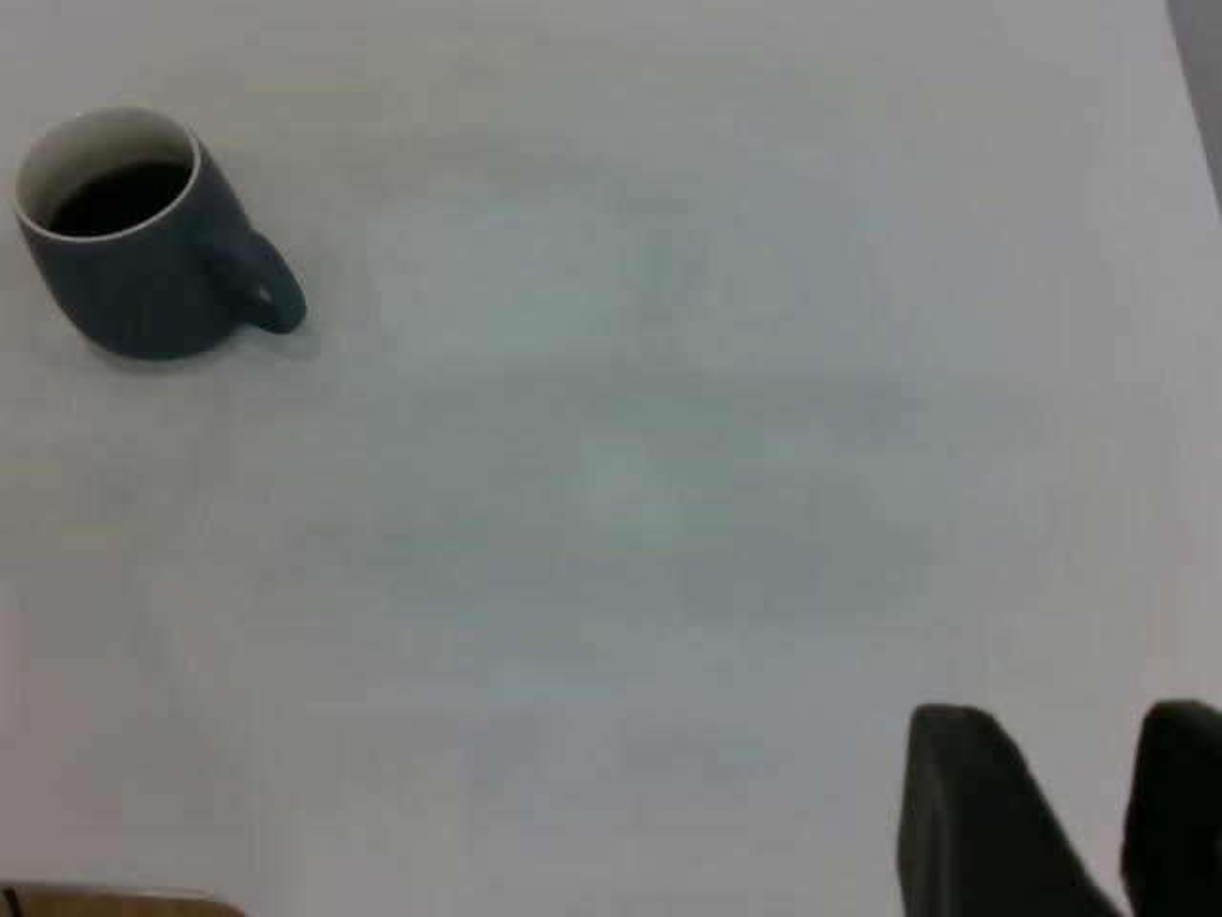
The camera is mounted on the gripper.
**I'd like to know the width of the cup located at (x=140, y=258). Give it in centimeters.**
9.6 cm.

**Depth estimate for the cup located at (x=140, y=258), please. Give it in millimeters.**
504 mm.

